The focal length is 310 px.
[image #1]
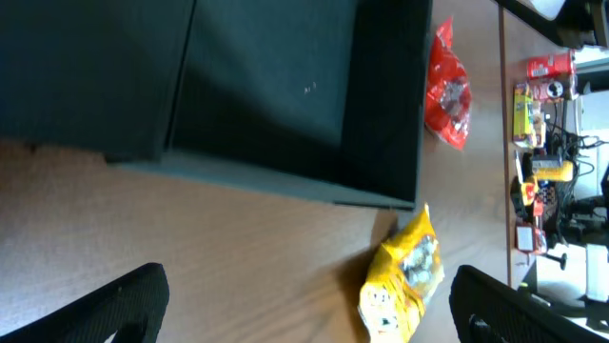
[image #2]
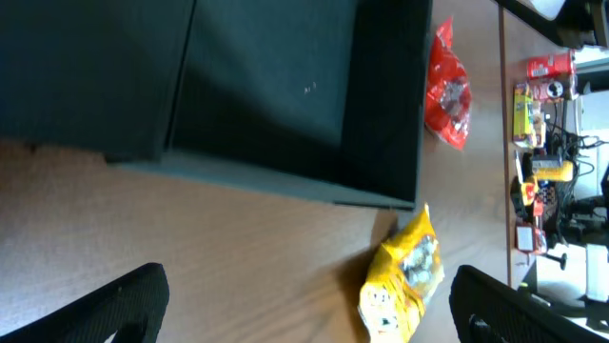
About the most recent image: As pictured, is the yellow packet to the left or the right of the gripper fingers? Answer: right
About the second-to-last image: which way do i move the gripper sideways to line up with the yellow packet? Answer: right
